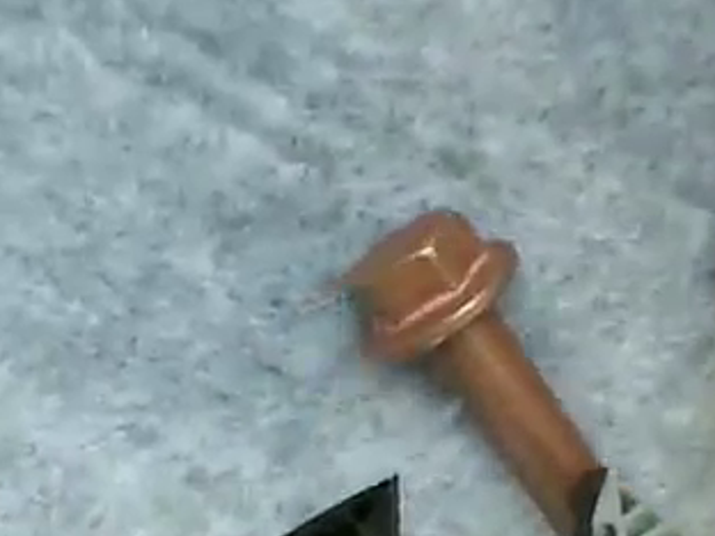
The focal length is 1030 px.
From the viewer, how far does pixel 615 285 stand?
0.123 m

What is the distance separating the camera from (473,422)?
0.128m

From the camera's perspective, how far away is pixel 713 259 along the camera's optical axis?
0.400ft

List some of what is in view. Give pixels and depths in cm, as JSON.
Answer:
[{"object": "bolt", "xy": [457, 333], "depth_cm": 11.7}]

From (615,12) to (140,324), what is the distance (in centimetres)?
6.6

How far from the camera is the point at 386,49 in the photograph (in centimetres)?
11.8

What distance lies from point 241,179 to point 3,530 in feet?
0.182

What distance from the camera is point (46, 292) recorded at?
0.417ft

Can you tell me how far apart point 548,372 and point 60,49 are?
0.220 feet

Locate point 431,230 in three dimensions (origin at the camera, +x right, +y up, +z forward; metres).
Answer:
(0.008, 0.004, 0.117)

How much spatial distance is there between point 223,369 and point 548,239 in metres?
0.043

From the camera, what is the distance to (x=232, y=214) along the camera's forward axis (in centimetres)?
12.4

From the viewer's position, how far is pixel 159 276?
0.126 meters

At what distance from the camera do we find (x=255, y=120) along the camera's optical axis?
0.397ft

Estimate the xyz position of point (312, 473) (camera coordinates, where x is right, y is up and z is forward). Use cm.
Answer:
(-0.6, -2.6, 13.1)
